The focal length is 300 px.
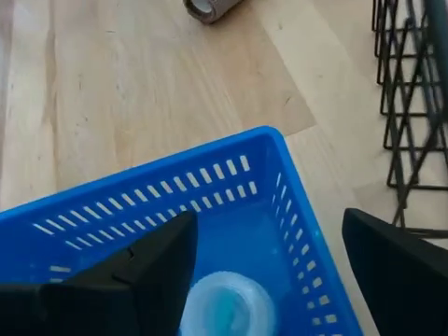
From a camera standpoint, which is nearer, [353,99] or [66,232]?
[66,232]

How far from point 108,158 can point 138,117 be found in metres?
0.04

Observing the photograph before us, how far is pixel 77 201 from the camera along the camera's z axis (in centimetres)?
15.0

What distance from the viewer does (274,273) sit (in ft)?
0.53

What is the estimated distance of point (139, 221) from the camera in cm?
17.5

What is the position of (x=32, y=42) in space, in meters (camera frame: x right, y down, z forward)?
(-0.190, -0.125, 0.310)

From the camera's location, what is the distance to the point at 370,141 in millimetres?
184

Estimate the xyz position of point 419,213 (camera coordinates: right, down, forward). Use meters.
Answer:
(0.107, 0.025, 0.159)

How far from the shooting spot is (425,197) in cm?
16.2

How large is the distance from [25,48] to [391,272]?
0.36 metres

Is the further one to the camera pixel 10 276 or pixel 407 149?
pixel 407 149

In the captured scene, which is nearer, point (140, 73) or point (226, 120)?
point (226, 120)

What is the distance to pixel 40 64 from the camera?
0.955 ft

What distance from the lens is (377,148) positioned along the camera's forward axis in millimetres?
181

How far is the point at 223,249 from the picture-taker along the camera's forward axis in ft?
0.57

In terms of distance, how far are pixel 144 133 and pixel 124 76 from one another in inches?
2.59

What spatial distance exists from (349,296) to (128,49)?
0.26 metres
